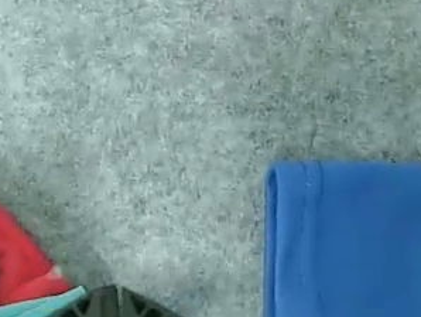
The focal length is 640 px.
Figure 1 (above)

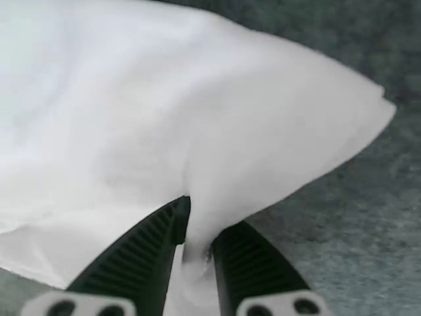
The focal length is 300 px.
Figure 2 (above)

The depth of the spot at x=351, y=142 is 0.12 metres.
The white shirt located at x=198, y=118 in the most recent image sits 0.12 metres from the camera.
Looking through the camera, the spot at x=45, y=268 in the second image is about 0.17 metres away.
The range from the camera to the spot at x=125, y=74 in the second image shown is 0.11 metres.
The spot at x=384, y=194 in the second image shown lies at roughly 0.13 metres from the camera.
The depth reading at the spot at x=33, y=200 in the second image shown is 0.14 metres.
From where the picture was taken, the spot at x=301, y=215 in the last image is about 0.14 metres away.
